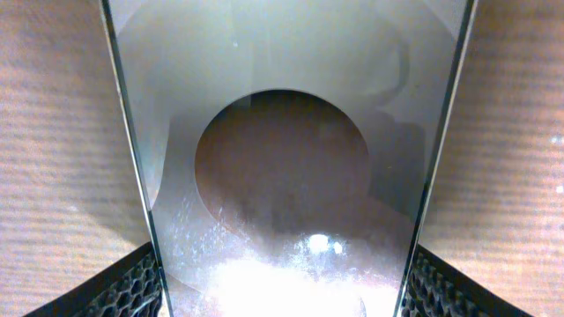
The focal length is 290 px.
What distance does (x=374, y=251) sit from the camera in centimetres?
9.0

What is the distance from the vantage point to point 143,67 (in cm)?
7.0

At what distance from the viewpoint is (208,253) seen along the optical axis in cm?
9.1

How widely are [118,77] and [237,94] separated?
0.099 feet

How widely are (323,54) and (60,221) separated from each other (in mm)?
94

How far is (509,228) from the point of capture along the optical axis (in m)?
0.092

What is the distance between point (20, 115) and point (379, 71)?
94mm

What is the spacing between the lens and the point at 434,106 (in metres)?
0.074

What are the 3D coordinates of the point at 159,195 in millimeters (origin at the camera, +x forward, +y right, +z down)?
(84, -37, 11)

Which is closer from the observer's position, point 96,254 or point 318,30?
point 318,30

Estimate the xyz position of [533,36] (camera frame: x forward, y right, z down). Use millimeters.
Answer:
(69, 60, -30)

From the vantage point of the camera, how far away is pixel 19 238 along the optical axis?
9.2 centimetres

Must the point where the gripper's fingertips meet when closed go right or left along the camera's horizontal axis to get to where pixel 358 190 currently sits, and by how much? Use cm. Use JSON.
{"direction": "right", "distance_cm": 2.2}

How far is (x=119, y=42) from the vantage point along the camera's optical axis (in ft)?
0.224

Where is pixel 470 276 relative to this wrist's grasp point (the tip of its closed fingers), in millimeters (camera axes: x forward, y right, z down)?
(5, 67, 8)

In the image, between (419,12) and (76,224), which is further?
(76,224)

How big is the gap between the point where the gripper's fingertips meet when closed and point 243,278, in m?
0.014

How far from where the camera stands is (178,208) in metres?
0.086

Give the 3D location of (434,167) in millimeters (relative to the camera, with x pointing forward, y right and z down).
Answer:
(82, 44, 3)

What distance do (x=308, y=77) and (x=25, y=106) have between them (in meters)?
0.075

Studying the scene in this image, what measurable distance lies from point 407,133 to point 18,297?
0.143m

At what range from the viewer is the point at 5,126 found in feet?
0.251
